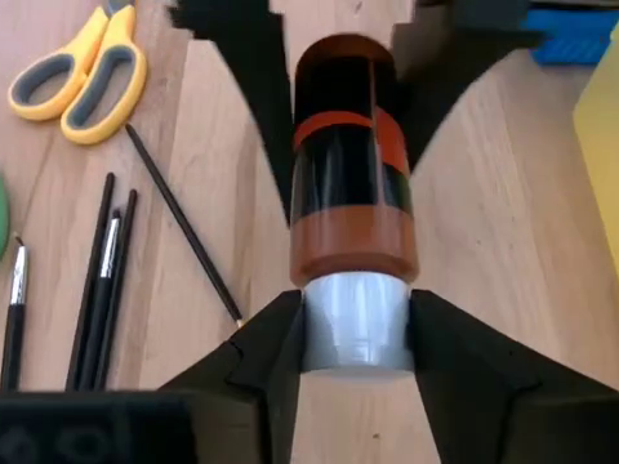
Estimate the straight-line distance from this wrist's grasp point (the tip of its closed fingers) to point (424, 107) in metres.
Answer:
0.066

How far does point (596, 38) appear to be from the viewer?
0.225 meters

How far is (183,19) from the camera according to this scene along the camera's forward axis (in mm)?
103

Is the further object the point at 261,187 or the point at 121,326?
the point at 261,187

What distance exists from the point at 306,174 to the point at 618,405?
85 mm

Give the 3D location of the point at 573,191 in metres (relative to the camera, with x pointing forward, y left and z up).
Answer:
(0.216, -0.138, 0.021)

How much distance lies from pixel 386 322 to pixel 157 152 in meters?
0.183

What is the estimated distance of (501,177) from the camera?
0.725 ft

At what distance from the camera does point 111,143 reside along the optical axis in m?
0.235

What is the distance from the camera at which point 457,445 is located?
0.249 ft

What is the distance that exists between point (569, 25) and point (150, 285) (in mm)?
255

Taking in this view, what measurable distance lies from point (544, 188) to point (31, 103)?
11.52 inches

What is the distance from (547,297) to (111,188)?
0.225m

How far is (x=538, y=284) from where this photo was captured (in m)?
0.197

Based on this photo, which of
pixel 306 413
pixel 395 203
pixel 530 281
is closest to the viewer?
pixel 395 203

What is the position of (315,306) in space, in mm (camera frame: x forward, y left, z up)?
(99, -1, -18)

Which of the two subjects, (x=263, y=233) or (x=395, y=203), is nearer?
(x=395, y=203)

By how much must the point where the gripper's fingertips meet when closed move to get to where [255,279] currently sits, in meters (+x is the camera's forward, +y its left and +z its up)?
(0.092, 0.037, -0.003)

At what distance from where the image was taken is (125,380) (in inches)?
7.23

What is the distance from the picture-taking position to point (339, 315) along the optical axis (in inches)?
3.72

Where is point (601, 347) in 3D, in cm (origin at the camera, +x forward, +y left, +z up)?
(18.4, -13.1, -5.2)

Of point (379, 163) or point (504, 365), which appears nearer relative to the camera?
point (504, 365)

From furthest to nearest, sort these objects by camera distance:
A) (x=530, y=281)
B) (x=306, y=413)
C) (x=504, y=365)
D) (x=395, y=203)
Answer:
(x=530, y=281), (x=306, y=413), (x=395, y=203), (x=504, y=365)

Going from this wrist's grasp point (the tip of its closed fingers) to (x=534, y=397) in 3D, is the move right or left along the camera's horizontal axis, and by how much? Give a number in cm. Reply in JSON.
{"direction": "right", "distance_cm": 1.9}

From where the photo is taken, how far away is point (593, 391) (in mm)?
58

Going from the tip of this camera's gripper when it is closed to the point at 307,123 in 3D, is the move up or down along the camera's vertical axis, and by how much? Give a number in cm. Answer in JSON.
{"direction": "up", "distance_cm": 5.0}

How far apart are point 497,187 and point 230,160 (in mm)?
143
